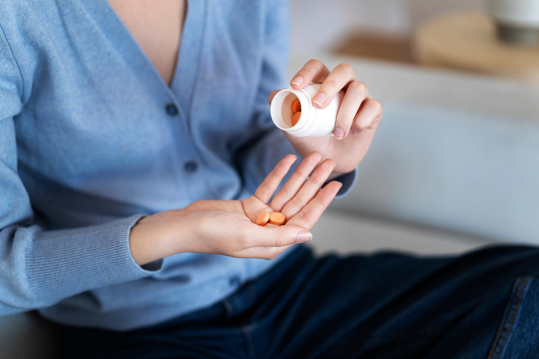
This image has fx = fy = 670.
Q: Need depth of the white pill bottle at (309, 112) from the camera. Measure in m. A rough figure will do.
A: 0.63 metres
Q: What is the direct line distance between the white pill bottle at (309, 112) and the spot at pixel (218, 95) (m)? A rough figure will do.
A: 0.22 metres
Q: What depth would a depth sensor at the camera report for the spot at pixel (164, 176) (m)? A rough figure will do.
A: 0.80 metres
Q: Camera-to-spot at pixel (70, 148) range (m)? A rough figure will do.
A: 0.74 metres
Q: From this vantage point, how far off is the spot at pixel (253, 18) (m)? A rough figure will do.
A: 0.82 metres
